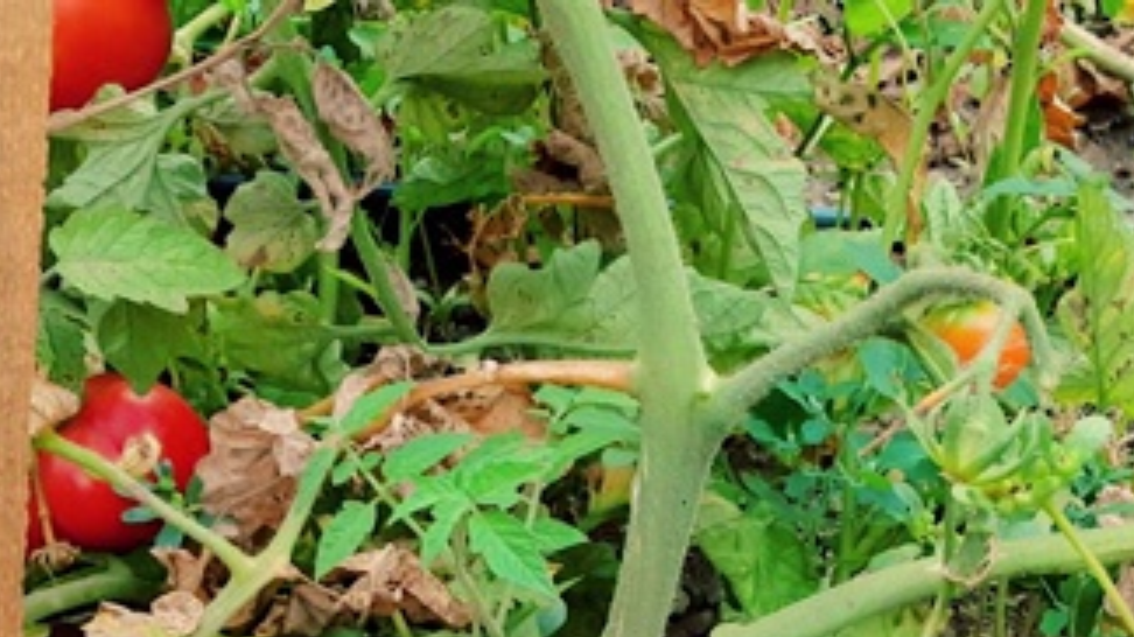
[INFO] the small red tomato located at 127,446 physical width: 56 mm
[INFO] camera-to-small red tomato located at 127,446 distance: 861 mm
